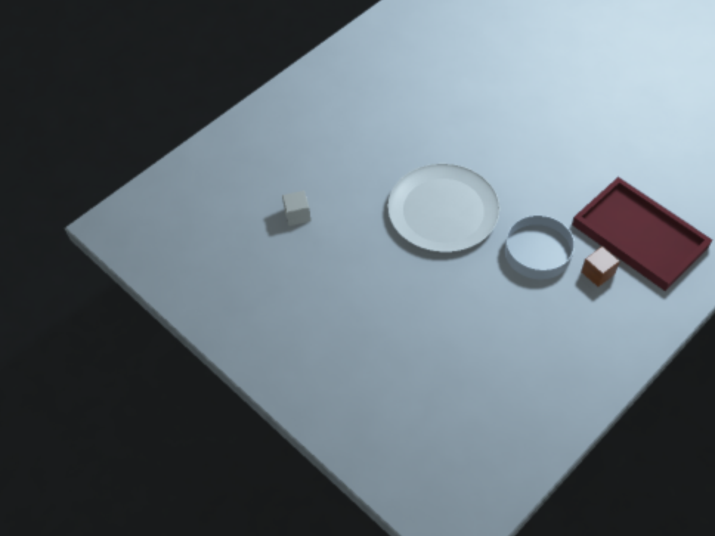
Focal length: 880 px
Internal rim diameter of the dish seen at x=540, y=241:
0.085 m
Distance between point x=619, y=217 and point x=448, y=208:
0.227 m
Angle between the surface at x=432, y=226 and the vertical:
90 degrees
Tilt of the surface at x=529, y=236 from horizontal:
0 degrees
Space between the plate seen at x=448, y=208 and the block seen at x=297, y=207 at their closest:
0.104 m
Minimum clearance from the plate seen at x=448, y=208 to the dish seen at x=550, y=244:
0.021 m
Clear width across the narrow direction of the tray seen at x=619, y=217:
0.081 m
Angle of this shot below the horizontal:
55 degrees
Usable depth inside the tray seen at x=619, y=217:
0.010 m
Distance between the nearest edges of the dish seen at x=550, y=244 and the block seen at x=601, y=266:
0.017 m
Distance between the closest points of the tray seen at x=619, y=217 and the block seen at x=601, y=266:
0.021 m
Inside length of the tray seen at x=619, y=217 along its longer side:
0.137 m
